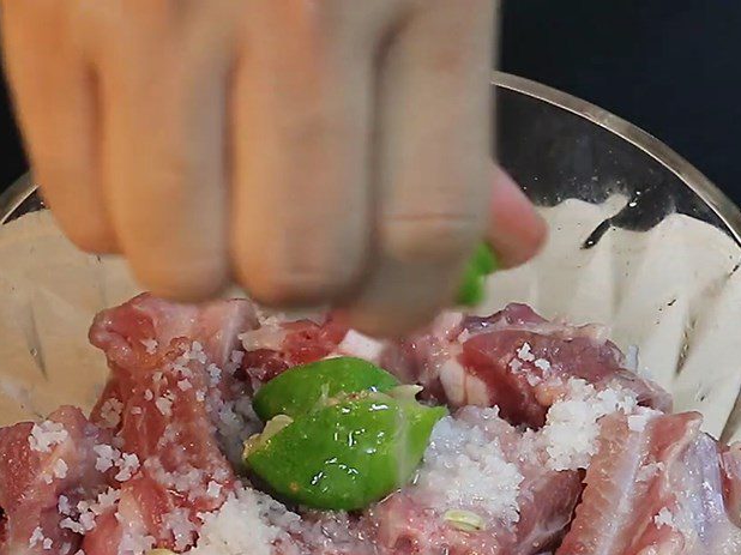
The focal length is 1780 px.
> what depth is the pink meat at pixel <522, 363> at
Estimated at 41.2 cm.
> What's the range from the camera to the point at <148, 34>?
Maybe 24.8 cm.
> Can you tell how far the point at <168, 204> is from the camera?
The depth is 25.5 cm.
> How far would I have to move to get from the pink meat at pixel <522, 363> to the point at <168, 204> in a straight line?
Looks like 17.0 cm.
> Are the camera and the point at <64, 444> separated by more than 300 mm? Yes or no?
yes
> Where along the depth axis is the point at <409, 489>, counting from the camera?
Roughly 39.3 cm.
